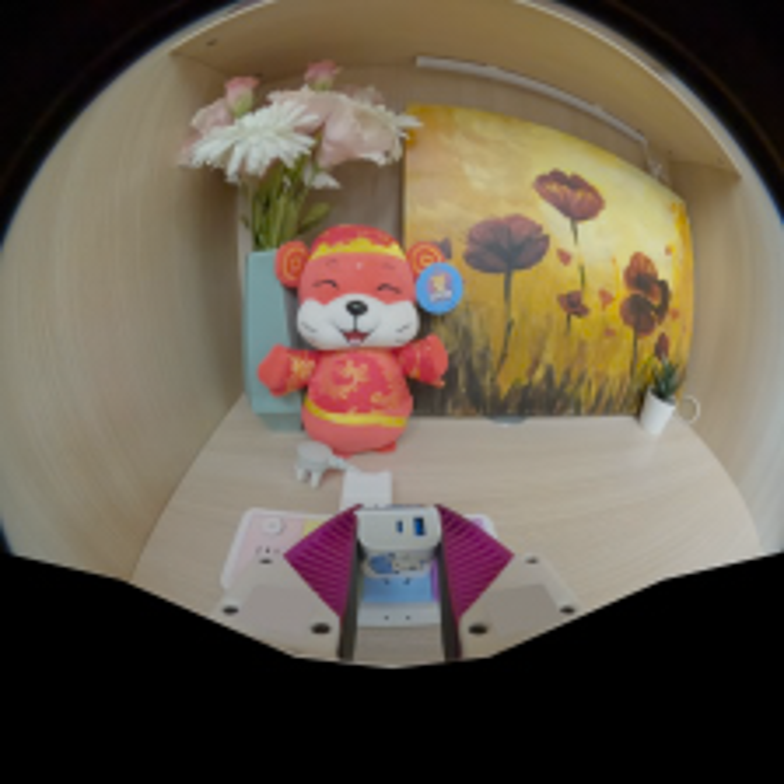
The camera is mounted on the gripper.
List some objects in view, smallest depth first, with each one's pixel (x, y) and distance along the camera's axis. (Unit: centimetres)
pink power strip: [260, 533], 18.3 cm
red plush toy: [355, 288], 24.6 cm
white plug: [313, 460], 25.8 cm
white power adapter: [313, 460], 25.8 cm
teal vase: [271, 306], 27.1 cm
yellow flower painting: [575, 264], 29.9 cm

